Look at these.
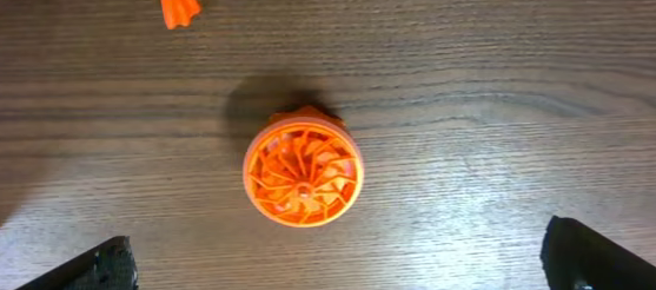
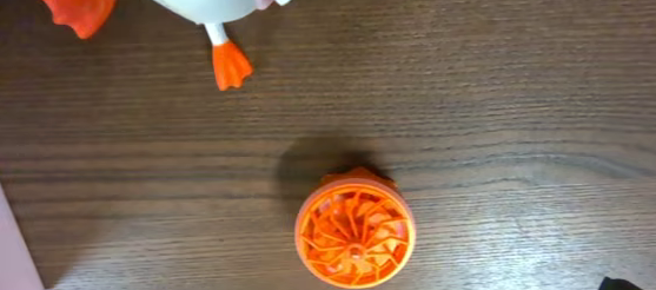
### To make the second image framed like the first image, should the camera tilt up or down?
down

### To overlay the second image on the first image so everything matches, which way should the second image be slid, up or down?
up

